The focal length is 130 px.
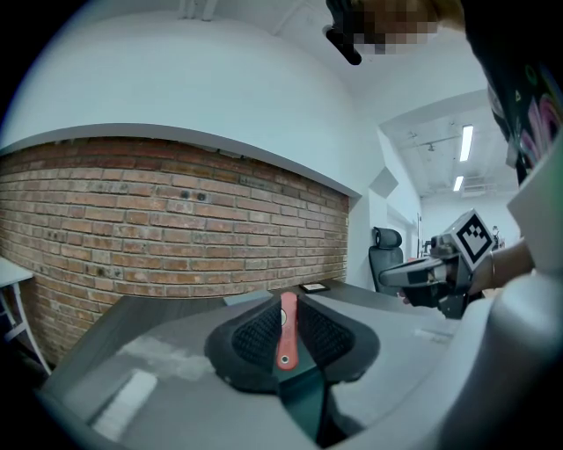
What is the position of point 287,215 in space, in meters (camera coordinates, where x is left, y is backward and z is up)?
(-0.014, -0.732, 0.067)

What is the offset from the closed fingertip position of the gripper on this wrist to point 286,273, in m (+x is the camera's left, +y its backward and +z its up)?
(-0.001, -0.606, -0.204)

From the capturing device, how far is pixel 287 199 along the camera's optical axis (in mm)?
735

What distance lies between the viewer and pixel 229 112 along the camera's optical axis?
0.431 m

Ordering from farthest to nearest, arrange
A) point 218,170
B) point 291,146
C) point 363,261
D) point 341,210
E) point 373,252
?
point 341,210 → point 363,261 → point 373,252 → point 291,146 → point 218,170

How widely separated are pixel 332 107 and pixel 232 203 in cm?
109.8

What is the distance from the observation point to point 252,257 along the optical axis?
0.620m

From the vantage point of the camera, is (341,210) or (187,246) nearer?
(187,246)

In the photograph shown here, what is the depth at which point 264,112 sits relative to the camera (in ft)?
1.695

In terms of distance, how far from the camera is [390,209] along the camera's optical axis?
1251mm

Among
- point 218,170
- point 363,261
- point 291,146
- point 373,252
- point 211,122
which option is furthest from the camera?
point 363,261

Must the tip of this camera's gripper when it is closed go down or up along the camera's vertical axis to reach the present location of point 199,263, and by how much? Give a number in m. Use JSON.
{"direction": "down", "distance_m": 0.096}

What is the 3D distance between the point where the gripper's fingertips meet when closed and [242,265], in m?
0.537

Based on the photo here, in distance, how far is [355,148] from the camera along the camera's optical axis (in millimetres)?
952

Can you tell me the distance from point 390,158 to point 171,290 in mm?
1665

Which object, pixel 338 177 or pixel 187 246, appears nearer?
pixel 187 246

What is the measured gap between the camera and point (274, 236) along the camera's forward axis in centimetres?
68.6

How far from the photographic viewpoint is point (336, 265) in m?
0.953

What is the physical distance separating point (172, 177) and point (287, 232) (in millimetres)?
611

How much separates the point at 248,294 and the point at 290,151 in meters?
0.711

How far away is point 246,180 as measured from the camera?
61.4cm

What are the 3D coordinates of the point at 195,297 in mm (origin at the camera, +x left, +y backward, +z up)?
(381, -466, -300)

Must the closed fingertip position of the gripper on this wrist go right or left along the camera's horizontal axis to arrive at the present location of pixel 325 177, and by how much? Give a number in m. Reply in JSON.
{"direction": "right", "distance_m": 0.238}

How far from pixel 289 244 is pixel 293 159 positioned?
449 millimetres

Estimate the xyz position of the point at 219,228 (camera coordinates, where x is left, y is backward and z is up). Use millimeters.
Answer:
(284, -544, -1)

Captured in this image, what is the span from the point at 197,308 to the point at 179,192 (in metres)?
0.467

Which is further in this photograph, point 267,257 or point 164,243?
point 267,257
